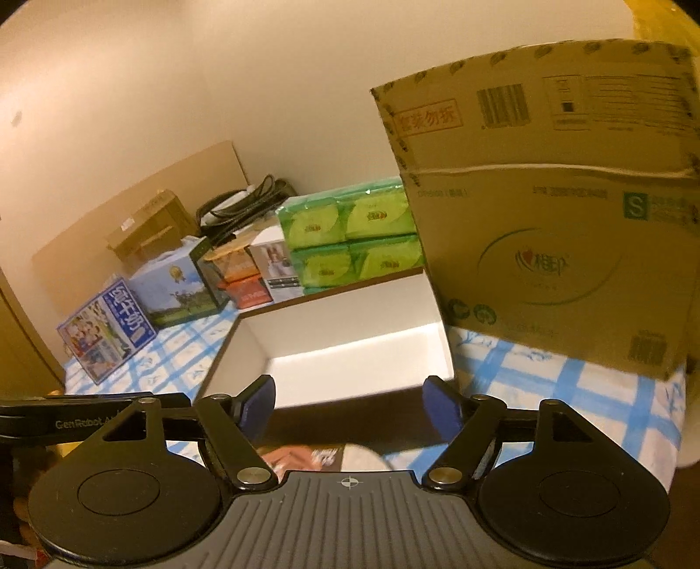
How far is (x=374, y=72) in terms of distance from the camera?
0.918 meters

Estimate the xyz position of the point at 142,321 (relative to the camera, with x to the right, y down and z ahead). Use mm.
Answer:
(-654, 59, 892)

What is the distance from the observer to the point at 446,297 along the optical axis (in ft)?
1.709

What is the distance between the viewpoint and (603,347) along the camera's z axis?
331 mm

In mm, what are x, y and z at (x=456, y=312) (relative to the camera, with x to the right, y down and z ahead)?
(178, 16, 520)

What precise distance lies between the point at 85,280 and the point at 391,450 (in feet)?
5.569

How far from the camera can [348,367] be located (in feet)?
1.793

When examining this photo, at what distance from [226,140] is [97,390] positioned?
1557mm

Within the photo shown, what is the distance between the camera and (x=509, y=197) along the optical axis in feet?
1.084

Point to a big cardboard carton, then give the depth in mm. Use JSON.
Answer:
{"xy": [551, 244], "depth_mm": 322}

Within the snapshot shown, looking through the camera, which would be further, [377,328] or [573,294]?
[377,328]

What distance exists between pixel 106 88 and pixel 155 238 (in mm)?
1033

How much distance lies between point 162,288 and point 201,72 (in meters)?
1.531

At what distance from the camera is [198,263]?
2.769ft

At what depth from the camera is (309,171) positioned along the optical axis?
4.726 ft

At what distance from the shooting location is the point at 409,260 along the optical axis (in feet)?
1.747

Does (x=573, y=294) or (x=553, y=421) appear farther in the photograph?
(x=573, y=294)

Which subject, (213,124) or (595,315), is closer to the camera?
(595,315)
